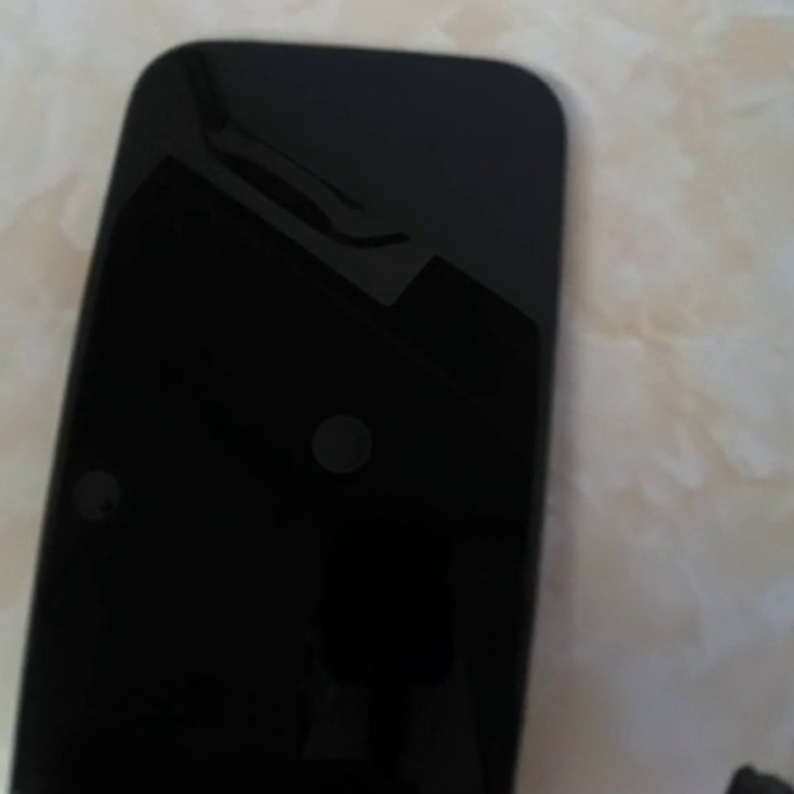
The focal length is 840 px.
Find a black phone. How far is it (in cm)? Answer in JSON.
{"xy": [286, 578], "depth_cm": 11.7}
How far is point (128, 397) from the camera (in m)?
0.124
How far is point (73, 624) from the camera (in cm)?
11.9
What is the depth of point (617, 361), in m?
0.126
